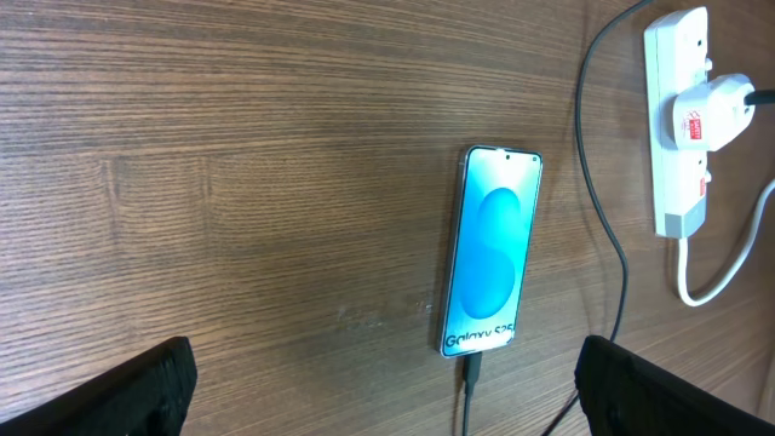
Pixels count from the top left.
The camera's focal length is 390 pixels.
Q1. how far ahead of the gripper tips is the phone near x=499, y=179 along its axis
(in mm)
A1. 176

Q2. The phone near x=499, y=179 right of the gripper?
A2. yes

